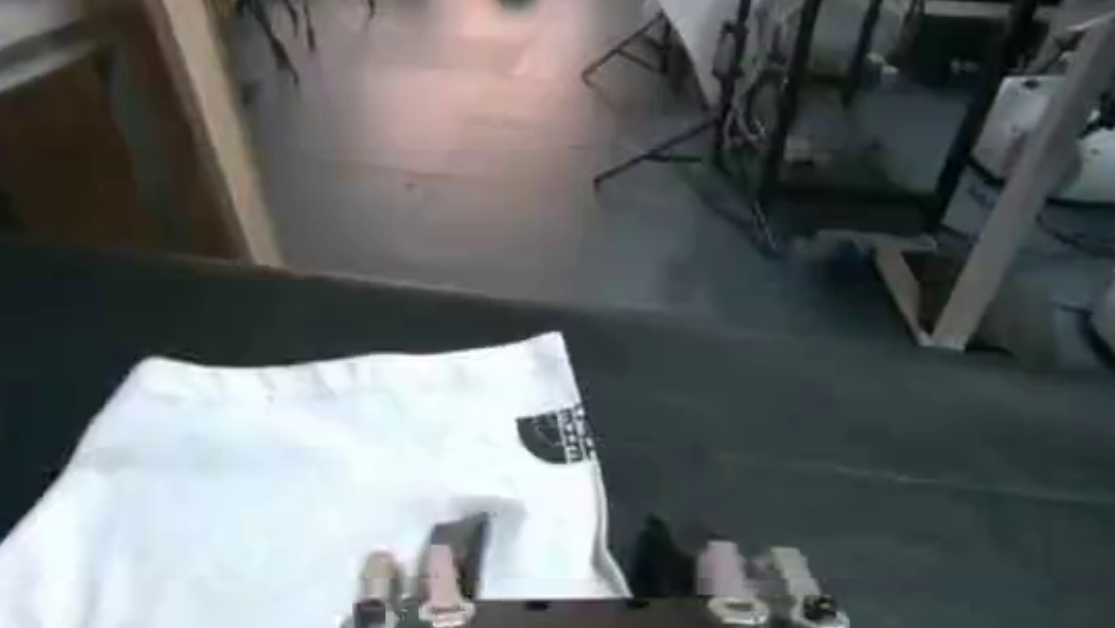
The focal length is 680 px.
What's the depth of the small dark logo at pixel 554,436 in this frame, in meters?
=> 0.236
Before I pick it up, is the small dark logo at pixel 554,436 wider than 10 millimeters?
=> Yes.
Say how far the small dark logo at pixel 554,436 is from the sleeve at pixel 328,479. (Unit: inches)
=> 3.0
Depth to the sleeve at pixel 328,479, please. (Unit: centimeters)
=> 21.9
